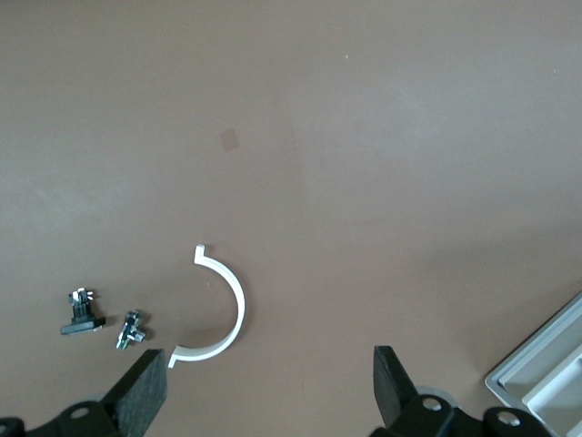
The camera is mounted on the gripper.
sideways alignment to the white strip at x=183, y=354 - 16.1 centimetres to the left
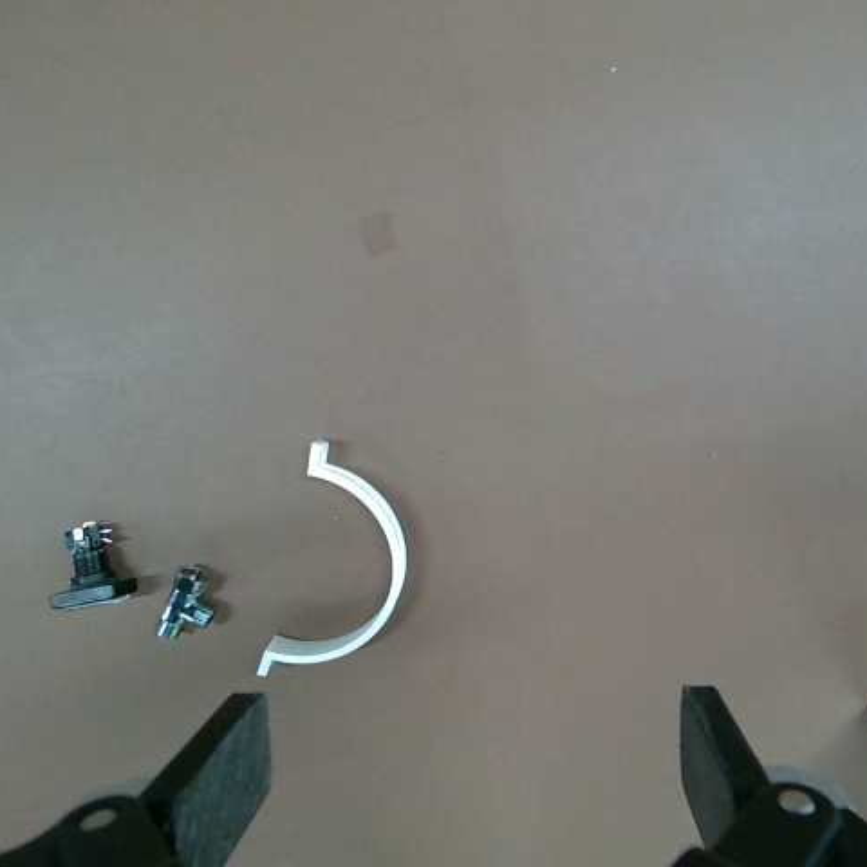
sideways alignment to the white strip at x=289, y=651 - 17.6 centimetres to the left
